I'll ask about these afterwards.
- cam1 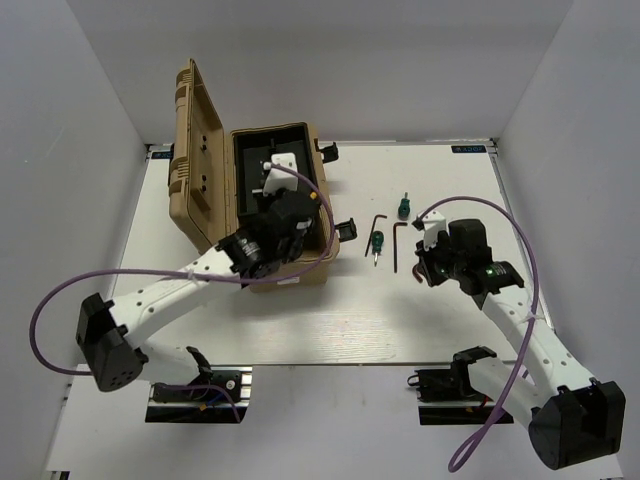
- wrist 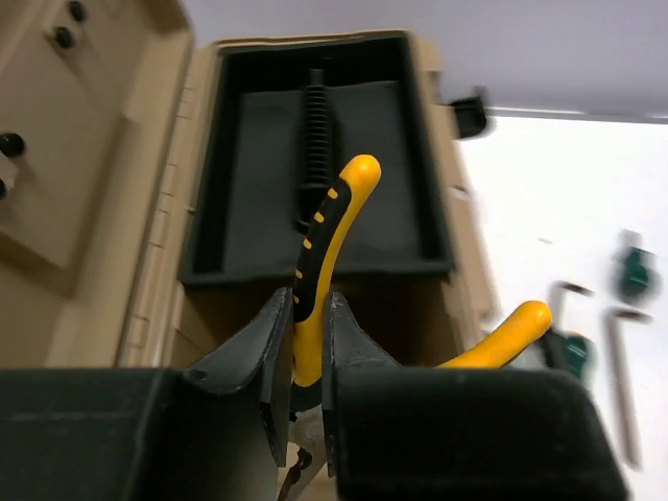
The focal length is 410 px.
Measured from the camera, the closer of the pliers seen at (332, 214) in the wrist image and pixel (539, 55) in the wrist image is the pliers seen at (332, 214) in the wrist image.
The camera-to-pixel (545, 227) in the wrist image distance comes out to 512 mm.
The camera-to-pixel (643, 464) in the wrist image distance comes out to 376 mm.
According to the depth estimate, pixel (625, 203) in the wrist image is 525 mm from the camera.
